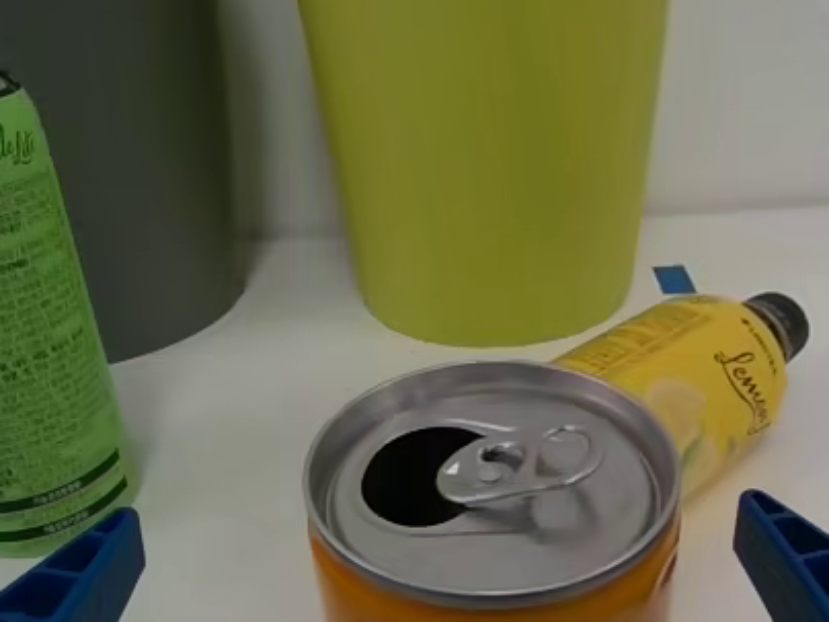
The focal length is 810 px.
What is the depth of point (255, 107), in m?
0.529
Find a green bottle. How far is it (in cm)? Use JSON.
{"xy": [21, 331], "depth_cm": 25.9}
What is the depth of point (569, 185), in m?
0.374
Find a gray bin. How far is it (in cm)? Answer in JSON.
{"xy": [95, 105], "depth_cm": 36.4}
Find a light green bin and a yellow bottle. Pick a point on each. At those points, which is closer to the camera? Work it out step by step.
Light green bin: at (491, 74), depth ≈ 33.8 cm
Yellow bottle: at (682, 382), depth ≈ 26.6 cm
Compare the depths: 26.6 < 33.8
Answer: yellow bottle
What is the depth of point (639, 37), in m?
0.356
